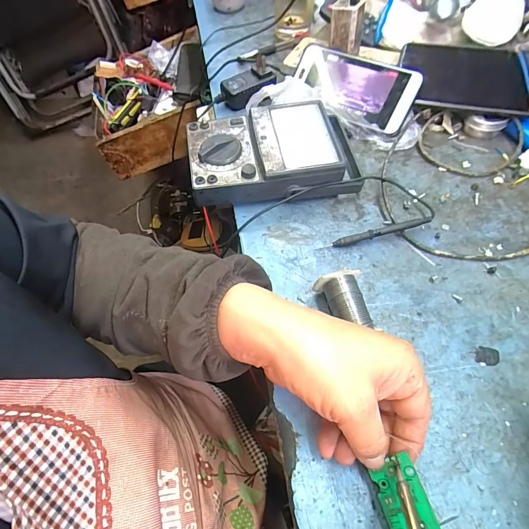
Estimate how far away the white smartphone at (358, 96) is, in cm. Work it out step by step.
Edge pixels: (295, 73), (411, 107)
Physical size parallel to the image plane ≈ 15.2 cm
Size in pixels = √((411 − 295)² + (107 − 73)²) = 121 px
Focal length ≈ 350 px
Depth = focal length × physical size ÷ size in pixels = 350 × 15.2 ÷ 121 = 44.0 cm
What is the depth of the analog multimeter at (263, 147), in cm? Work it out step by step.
Edge pixels: (189, 166), (349, 148)
Physical size parallel to the image plane ≈ 18.8 cm
Size in pixels = √((349 − 189)² + (166 − 148)²) = 161 px
Depth = focal length × physical size ÷ size in pixels = 350 × 18.8 ÷ 161 = 40.9 cm
